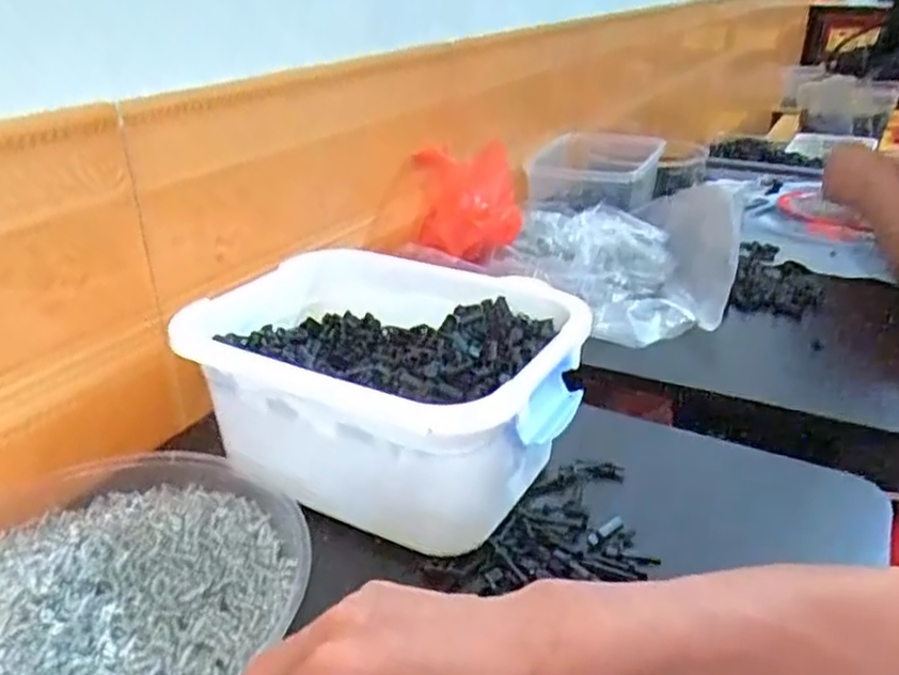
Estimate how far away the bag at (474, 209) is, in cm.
80.9
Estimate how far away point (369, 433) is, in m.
0.468
